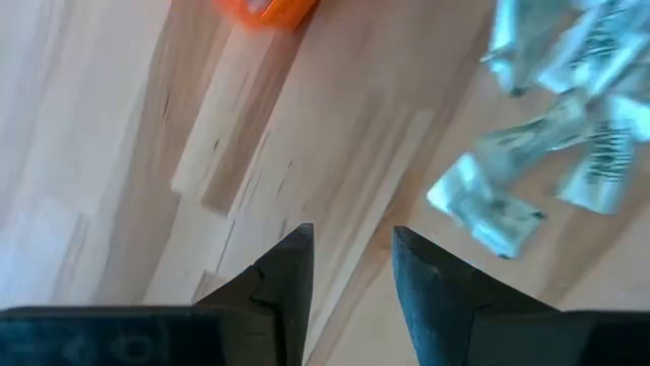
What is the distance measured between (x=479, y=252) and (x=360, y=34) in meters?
0.145

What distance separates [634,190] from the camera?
0.577ft

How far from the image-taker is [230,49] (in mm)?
202

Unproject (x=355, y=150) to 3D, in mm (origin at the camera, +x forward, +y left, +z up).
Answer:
(197, -17, 21)

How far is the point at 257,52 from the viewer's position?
0.199 m

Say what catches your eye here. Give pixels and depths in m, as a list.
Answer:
- packets (530, 140): 0.174 m

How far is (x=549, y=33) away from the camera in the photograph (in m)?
0.171

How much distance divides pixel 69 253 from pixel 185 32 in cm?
17.7

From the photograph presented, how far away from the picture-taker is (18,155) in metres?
0.232

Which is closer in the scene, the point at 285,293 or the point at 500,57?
the point at 285,293

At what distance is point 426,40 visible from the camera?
0.184 m

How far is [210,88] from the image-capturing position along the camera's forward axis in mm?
206

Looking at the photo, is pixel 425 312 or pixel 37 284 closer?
pixel 425 312

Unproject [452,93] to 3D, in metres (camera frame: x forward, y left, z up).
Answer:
(0.185, -0.071, 0.052)

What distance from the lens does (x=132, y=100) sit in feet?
0.705

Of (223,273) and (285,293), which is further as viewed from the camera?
(223,273)

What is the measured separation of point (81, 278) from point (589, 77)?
1.128ft

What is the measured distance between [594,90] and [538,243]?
0.282ft
